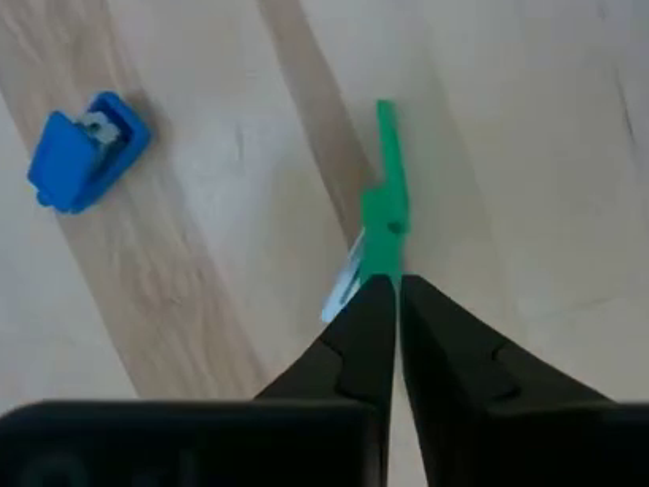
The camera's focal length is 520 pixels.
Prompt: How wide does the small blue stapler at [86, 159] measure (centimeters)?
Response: About 3 centimeters

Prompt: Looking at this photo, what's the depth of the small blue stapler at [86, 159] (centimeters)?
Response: About 14 centimeters

